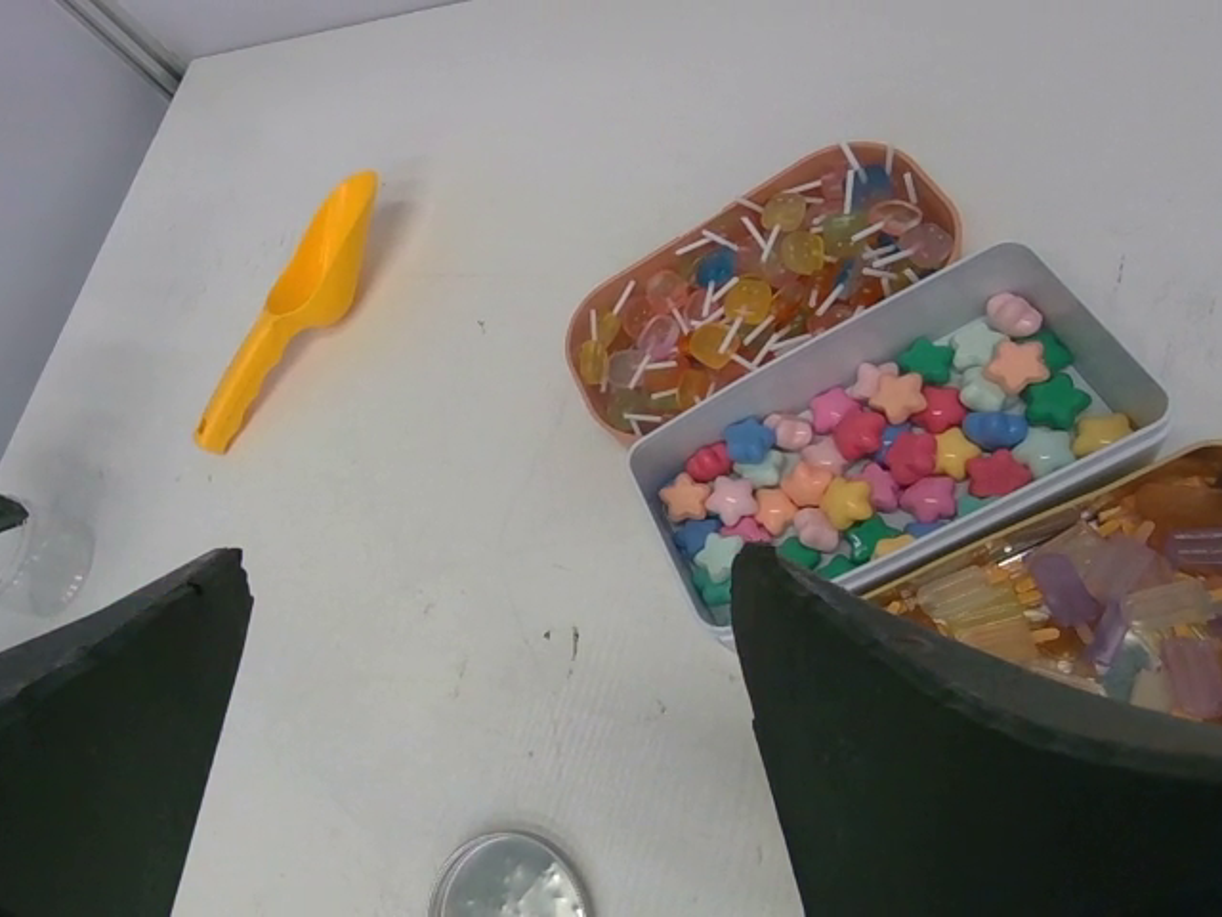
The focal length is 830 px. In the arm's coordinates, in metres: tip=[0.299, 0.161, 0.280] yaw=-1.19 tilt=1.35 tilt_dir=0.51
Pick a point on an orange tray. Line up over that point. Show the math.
Orange tray: pixel (821, 161)
Going straight down, the gripper lands at: (781, 729)
Error right in the image ~ 0.066 m
Error up in the image ~ 0.261 m
Image right, in the arm's axes = (cos(yaw), sin(yaw)) = (cos(-1.19), sin(-1.19)) = (0.372, -0.928)
Image up, in the arm's axes = (-sin(yaw), cos(yaw)) = (0.928, 0.372)
Move = error right * image right + error up * image up = 0.066 * (0.372, -0.928) + 0.261 * (0.928, 0.372) = (0.267, 0.036) m
Goal = tip + move = (0.299, 0.161) + (0.267, 0.036) = (0.566, 0.197) m
Length of the move = sqrt(0.267**2 + 0.036**2) = 0.269 m
Lined up before moving (within 0.02 m)? 0.269 >= 0.02, so no
